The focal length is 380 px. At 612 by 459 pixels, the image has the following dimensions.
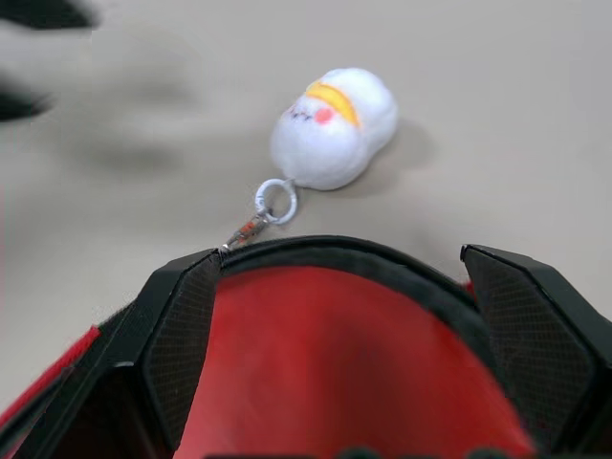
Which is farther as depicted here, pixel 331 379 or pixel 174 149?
pixel 174 149

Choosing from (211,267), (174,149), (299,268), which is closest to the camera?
(211,267)

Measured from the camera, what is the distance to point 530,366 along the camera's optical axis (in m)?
0.073

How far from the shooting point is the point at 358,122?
0.171m

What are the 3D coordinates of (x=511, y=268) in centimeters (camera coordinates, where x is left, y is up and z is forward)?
(-4.5, -0.8, 8.0)

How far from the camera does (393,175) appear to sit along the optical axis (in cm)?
18.5

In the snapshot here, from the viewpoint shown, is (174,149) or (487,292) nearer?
(487,292)

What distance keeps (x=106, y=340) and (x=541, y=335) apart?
0.252ft

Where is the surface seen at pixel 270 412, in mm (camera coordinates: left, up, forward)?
(9, -51, 106)

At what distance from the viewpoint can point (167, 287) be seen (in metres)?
0.072

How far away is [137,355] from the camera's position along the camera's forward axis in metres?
0.058

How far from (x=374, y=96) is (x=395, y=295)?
9.5 cm

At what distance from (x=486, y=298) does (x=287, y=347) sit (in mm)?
55

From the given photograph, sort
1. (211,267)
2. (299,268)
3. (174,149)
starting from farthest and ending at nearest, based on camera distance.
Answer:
(174,149) → (299,268) → (211,267)

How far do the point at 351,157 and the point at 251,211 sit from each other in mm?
53

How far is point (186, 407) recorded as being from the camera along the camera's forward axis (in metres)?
0.074

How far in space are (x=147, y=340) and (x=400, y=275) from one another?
0.331ft

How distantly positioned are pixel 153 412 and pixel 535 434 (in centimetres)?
6.9

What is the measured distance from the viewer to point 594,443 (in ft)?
0.200

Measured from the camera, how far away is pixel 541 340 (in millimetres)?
69

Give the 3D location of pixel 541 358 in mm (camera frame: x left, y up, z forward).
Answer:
(-45, -24, 69)

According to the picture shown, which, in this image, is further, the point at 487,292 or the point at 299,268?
the point at 299,268

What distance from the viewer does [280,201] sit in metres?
0.182
